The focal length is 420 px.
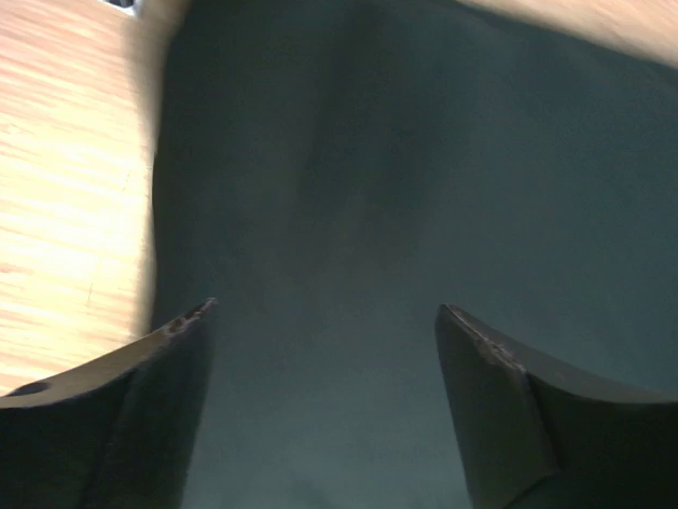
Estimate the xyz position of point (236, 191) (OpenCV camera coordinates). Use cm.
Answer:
(-6.3, -3.9, 26.0)

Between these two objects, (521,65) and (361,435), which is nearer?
(521,65)

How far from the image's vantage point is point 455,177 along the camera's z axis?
27.2 centimetres

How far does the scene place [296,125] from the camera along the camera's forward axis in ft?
0.815

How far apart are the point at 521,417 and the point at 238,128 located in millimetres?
216

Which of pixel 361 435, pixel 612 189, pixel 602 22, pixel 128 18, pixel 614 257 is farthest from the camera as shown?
pixel 361 435

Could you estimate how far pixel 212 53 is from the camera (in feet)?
0.751

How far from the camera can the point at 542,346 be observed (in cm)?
33.6

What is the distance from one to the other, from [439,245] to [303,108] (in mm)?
127

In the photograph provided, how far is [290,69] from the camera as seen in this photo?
0.775 feet

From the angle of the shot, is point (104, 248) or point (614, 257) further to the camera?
point (614, 257)

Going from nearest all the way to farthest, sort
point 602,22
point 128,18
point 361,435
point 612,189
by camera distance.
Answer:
point 128,18, point 602,22, point 612,189, point 361,435

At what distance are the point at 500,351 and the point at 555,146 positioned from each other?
22.1 cm

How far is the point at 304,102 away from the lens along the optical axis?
9.60 inches

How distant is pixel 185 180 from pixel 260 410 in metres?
0.185

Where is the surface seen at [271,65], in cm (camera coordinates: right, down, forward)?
(-3.8, -10.5, 23.4)

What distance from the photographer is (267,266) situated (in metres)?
0.282

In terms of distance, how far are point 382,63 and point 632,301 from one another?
267mm

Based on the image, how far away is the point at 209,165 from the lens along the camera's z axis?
9.93 inches

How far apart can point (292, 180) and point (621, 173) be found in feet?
0.725

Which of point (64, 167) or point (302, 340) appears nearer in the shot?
point (64, 167)

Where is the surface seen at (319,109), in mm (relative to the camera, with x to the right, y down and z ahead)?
(-11, -84, 246)

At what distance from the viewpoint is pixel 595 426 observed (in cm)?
6.0
